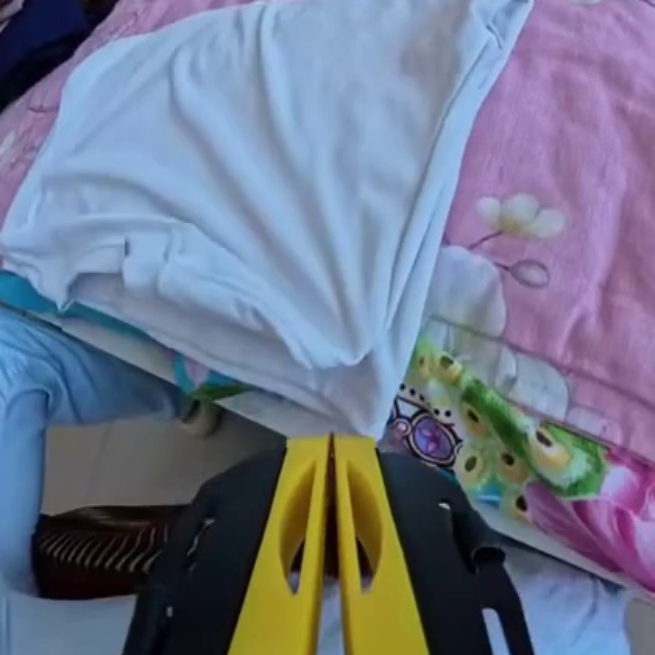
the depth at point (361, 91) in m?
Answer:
Depth: 0.252 metres.
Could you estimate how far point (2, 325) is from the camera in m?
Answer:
0.446 metres.
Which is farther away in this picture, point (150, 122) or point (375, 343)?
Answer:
Point (150, 122), it's more distant.
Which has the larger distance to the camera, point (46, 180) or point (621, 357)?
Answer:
My answer is point (46, 180).
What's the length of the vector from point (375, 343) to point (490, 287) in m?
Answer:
Looks like 0.058 metres.
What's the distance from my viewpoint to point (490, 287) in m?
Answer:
It's roughly 0.191 metres from the lens.
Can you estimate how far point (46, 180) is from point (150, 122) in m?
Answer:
About 0.155 metres apart.
